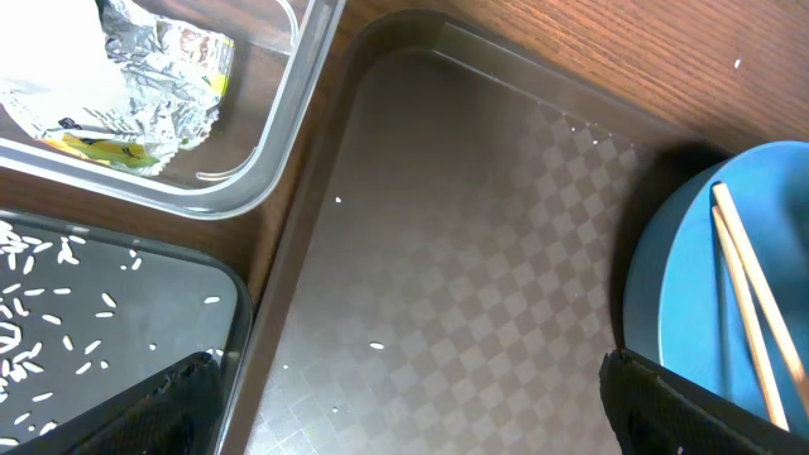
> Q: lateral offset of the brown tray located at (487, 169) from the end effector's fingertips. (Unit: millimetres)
Right by 45 mm
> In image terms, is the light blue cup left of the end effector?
No
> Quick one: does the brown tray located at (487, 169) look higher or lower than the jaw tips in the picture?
Higher
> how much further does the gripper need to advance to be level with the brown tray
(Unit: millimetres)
150 mm
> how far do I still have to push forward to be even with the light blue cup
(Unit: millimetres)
138 mm
